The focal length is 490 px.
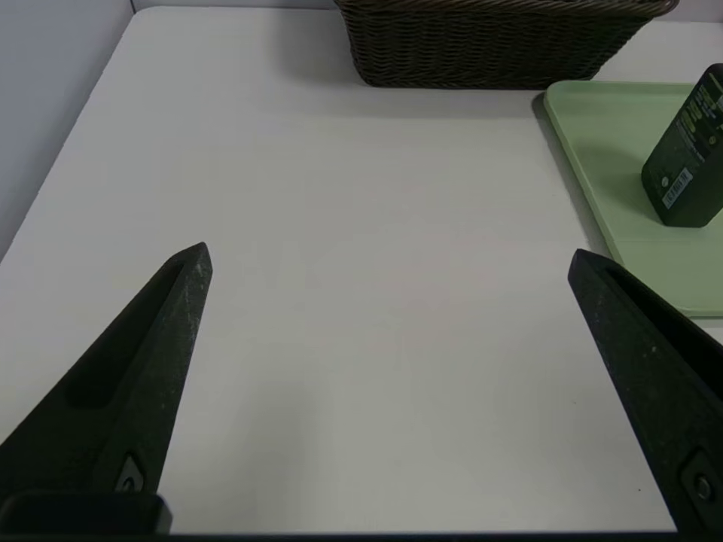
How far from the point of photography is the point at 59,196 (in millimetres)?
365

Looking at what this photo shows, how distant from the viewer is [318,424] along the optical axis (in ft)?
0.872

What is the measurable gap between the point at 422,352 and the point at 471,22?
11.17 inches

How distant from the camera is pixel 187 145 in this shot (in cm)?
41.0

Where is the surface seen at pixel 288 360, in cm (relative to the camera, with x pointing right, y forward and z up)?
(-4.3, 28.9, -5.3)

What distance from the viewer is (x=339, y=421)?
26.8 centimetres

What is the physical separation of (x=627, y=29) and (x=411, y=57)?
0.614 feet

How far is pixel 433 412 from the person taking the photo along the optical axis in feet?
0.896

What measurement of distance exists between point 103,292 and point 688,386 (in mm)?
323

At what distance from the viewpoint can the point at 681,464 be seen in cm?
8.3

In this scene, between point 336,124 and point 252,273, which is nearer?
point 252,273

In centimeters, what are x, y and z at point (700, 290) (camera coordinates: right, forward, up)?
(23.1, 33.3, -1.3)

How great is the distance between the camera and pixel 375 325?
30.7 centimetres

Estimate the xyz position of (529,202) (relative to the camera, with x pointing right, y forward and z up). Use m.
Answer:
(0.131, 0.383, 0.053)

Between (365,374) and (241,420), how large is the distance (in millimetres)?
75

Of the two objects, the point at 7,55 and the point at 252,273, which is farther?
the point at 7,55

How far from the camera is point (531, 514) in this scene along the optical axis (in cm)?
24.2

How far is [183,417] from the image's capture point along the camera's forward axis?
0.869ft

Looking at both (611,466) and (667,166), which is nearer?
(611,466)

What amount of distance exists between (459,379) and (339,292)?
9.5 cm

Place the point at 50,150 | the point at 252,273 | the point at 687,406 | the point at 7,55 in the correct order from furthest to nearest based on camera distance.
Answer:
the point at 50,150 → the point at 7,55 → the point at 252,273 → the point at 687,406

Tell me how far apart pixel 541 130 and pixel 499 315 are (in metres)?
0.216

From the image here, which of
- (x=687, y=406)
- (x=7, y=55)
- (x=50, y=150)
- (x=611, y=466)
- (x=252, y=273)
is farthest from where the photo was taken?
(x=50, y=150)
